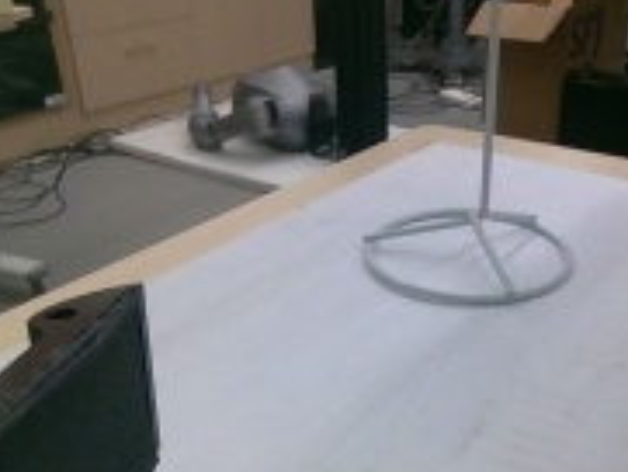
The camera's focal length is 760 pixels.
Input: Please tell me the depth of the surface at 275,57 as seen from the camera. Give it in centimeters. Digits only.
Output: 352.3
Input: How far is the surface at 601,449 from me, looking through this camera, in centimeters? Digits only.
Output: 31.5
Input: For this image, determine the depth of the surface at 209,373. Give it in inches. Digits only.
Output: 15.4
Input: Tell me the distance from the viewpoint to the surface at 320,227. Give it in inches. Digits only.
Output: 21.6
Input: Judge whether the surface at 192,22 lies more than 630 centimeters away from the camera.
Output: No
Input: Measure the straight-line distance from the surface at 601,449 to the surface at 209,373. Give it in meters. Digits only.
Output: 0.196
